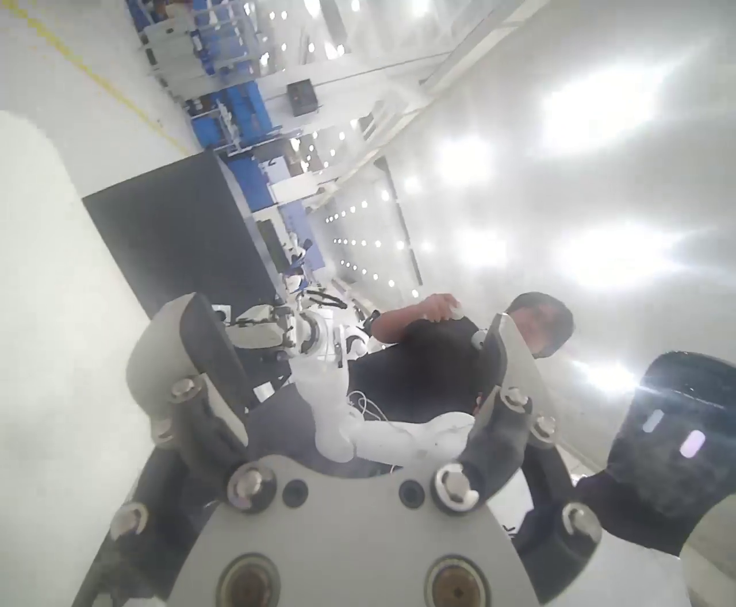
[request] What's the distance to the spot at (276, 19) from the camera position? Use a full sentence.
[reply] The spot at (276, 19) is at a depth of 4.63 meters.
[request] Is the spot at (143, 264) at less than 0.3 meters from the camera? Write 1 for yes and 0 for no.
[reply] 0
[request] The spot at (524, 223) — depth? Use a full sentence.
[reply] Seen from the camera, the spot at (524, 223) lies at a depth of 3.72 meters.
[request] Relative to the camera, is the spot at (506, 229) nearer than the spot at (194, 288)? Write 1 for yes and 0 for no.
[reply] 0
